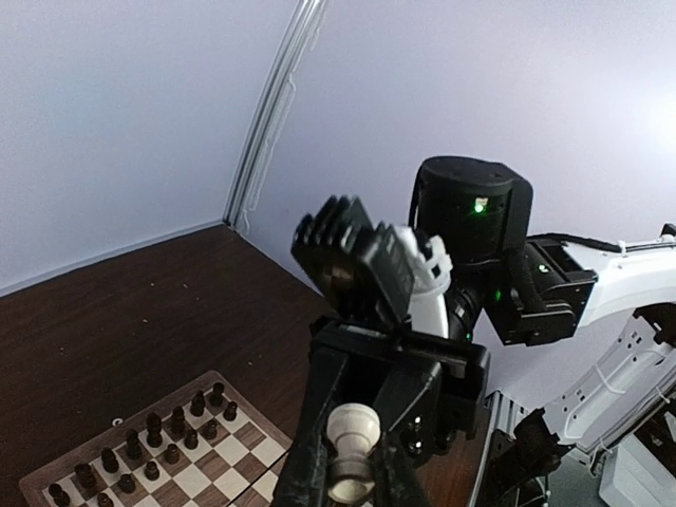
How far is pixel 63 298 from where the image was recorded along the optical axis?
419 mm

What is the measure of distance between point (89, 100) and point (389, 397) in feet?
1.757

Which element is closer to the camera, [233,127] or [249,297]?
[249,297]

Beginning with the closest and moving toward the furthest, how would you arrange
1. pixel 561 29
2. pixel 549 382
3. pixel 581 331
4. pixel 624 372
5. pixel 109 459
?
pixel 109 459 → pixel 624 372 → pixel 561 29 → pixel 581 331 → pixel 549 382

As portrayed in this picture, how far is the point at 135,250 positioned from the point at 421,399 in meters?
0.616

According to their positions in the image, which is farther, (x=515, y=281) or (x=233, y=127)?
(x=233, y=127)

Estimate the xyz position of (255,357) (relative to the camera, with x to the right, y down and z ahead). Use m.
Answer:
(-0.140, 0.142, 0.513)

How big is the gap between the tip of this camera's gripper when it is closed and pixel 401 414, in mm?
49

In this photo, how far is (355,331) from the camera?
0.185m

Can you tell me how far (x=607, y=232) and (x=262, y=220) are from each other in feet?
2.397

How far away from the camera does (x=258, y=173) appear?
0.790 metres

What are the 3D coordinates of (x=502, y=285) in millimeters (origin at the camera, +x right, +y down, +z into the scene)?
(106, 15, 229)

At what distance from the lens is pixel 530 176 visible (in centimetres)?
54.4

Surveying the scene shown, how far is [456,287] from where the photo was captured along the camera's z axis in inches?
8.65

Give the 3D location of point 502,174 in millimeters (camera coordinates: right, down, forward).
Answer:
(92, -53, 193)

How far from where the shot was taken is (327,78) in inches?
25.88

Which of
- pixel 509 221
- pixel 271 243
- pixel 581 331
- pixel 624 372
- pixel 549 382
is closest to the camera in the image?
pixel 509 221

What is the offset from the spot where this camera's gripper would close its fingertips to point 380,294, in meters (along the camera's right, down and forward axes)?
(0.011, -0.042, 0.034)

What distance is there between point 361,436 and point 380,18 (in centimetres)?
70.7

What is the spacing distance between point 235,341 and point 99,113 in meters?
0.408

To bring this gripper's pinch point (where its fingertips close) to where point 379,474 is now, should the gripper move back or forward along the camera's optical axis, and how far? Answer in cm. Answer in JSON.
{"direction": "back", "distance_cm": 2.2}

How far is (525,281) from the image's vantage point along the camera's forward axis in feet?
0.704

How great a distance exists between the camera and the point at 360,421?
103mm

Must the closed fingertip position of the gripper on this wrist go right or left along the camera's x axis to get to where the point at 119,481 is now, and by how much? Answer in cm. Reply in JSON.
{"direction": "left", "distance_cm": 21.8}

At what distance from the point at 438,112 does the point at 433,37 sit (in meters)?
0.145

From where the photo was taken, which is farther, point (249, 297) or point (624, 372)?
point (249, 297)

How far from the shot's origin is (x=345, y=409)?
4.25 inches
